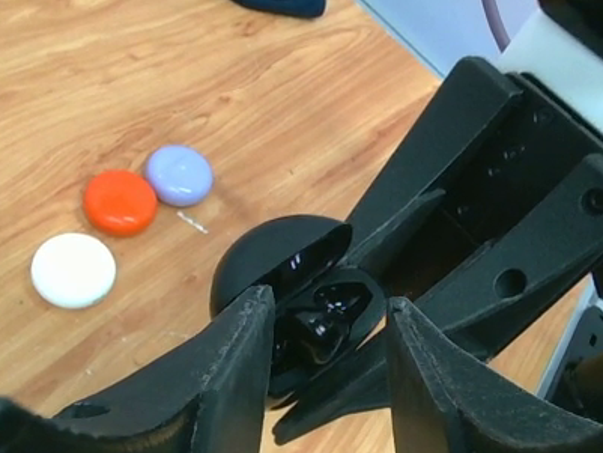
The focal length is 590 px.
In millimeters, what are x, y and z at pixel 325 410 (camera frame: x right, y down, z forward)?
(7, 52, 166)

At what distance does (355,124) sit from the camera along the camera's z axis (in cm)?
57.8

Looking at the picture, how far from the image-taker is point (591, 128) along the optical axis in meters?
0.180

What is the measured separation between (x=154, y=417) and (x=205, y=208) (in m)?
0.388

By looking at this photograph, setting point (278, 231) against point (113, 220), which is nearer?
point (278, 231)

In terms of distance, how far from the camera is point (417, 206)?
183 millimetres

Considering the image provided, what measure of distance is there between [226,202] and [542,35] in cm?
31.4

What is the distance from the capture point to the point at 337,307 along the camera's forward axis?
0.159m

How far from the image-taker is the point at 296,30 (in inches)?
24.34

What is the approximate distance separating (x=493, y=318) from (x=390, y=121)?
1.443 ft

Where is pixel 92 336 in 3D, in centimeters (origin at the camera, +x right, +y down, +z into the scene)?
(-13.0, 6.8, 36.9)

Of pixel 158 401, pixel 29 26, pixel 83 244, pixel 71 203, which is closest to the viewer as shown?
pixel 158 401

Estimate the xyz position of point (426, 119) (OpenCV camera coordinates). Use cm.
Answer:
(4.0, -3.4, 18.5)

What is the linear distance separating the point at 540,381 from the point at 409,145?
39.0cm

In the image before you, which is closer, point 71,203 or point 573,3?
point 573,3

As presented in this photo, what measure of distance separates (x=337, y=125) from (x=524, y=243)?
41.2cm

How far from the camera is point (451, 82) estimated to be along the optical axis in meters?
0.182

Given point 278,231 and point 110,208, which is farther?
point 110,208

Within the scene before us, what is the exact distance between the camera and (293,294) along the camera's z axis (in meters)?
0.156

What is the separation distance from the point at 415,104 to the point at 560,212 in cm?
49.3

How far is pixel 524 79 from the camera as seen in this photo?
183 mm

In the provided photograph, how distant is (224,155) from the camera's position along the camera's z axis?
1.602 ft

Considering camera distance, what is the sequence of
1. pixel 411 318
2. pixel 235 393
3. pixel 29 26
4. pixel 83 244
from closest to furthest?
pixel 235 393 < pixel 411 318 < pixel 83 244 < pixel 29 26
